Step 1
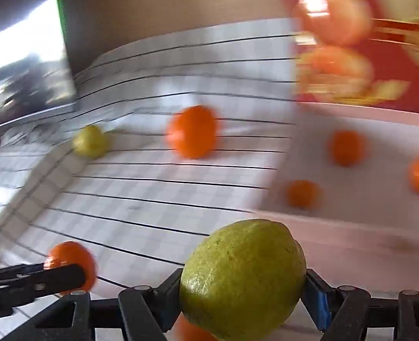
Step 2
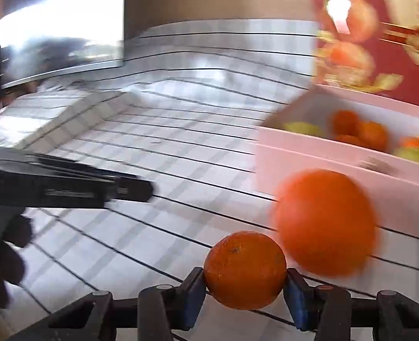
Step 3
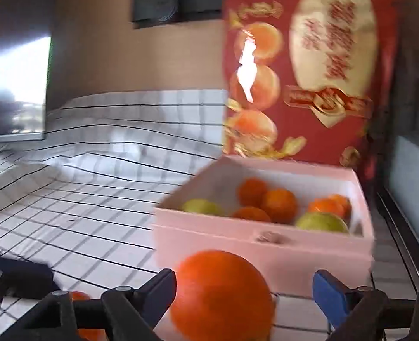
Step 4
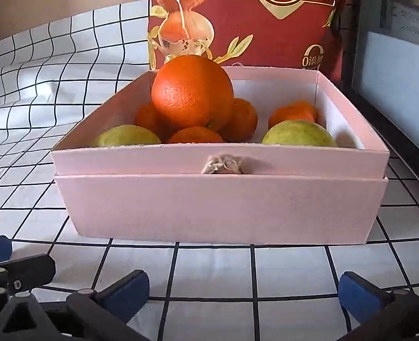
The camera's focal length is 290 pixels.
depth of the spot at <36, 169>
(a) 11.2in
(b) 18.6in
a
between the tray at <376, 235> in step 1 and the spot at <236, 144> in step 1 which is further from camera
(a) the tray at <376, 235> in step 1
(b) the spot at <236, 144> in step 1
b
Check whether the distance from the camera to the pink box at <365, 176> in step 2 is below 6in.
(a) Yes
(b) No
b
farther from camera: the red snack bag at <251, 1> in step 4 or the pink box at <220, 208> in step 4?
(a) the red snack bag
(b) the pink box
a
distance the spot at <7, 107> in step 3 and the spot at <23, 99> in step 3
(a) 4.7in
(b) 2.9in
b
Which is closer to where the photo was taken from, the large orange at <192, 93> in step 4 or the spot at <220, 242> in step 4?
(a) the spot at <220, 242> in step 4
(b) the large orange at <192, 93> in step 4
a
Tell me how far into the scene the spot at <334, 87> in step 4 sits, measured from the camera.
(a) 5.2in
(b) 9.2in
b
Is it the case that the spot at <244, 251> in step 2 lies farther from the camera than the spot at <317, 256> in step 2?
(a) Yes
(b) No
b
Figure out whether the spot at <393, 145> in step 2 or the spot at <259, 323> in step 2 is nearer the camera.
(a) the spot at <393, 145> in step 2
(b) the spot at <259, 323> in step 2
b
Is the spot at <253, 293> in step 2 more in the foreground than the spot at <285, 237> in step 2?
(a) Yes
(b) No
a
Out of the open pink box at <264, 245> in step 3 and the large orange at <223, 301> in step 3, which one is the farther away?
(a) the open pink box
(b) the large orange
a
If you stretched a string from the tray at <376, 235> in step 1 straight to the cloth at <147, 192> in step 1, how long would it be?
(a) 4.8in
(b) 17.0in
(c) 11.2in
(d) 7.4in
c
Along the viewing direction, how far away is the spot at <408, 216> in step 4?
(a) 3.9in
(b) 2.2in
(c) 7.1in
c
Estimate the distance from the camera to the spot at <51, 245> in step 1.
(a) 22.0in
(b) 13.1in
b
